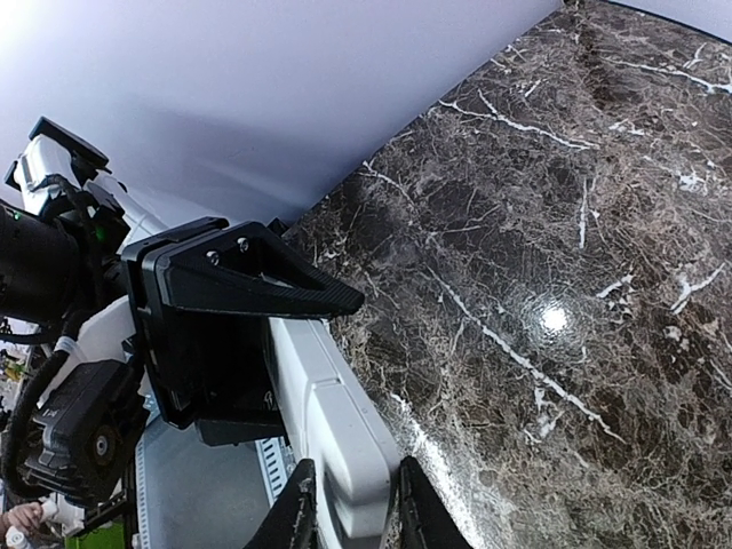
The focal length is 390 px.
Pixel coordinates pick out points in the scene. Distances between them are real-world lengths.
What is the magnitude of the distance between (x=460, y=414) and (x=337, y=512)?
0.915ft

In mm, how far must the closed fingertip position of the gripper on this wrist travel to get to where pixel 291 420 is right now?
51

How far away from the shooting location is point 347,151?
63.9cm

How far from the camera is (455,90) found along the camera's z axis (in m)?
0.571

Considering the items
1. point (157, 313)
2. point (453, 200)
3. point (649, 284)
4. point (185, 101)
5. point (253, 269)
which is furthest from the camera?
point (185, 101)

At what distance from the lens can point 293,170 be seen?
24.99 inches

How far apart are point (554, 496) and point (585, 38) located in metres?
0.603

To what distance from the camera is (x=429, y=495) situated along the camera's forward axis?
0.073m

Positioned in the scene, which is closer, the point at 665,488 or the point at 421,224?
the point at 665,488

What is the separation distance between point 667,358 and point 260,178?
60.5 cm

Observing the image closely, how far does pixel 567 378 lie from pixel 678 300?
0.399 feet

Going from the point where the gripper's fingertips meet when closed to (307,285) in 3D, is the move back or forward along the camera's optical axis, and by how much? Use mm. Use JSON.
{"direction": "forward", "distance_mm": 71}

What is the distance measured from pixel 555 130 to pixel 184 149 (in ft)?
1.735

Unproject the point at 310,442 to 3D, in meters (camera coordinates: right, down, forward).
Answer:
(-0.013, 0.050, 0.110)

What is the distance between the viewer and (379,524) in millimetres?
86

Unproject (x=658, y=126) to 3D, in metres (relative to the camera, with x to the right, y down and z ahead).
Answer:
(0.340, -0.167, 0.327)

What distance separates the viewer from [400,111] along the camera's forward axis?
2.035 ft

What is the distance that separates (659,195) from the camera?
0.989ft

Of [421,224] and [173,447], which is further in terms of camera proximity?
[173,447]

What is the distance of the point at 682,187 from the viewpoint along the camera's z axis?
287mm

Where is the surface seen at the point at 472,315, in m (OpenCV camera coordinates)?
(0.119, 0.040, 0.382)

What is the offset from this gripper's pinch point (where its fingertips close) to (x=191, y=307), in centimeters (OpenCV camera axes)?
(-6.6, -3.9, 5.5)

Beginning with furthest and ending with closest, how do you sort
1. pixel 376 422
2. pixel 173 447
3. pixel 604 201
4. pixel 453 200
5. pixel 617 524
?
pixel 173 447, pixel 453 200, pixel 604 201, pixel 617 524, pixel 376 422

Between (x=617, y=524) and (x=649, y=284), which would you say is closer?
(x=617, y=524)

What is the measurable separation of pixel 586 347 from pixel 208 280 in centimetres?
30.4

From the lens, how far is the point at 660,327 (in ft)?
0.847

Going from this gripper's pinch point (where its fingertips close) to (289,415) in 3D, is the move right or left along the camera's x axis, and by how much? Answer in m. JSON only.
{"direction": "left", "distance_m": 0.025}
